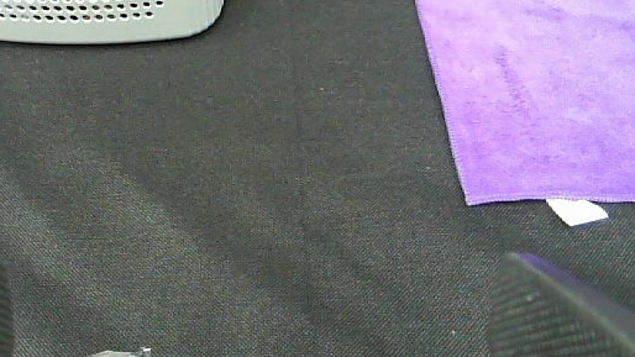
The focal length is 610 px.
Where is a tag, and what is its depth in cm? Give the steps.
Location: (577, 211)
Edges: (555, 213), (607, 213)
Size in the image = 607 - 555 = 52 px
Actual size ≈ 3.3 cm
Distance from the camera = focal length * actual size / size in the image = 610 * 3.3 / 52 = 38.7 cm
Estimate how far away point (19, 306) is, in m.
0.380
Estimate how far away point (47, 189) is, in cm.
43.5
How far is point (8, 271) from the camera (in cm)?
39.6
